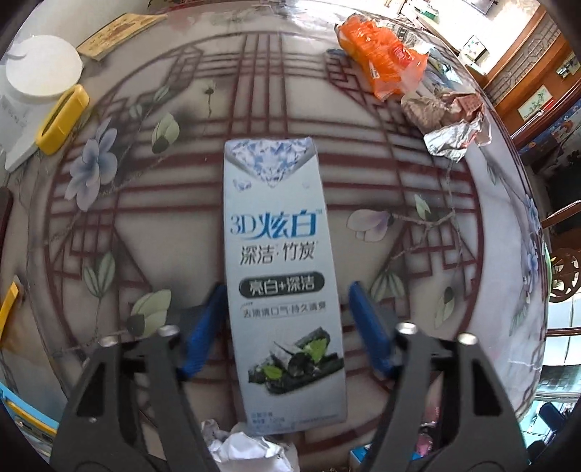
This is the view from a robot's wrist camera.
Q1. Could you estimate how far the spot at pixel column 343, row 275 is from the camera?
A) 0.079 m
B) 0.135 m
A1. B

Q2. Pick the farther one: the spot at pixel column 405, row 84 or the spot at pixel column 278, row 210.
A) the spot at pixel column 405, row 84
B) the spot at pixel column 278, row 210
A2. A

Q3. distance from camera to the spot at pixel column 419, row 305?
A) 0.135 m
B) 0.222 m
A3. A

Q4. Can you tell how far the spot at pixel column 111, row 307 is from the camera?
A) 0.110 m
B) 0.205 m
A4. A

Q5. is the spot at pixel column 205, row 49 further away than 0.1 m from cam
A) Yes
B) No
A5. A

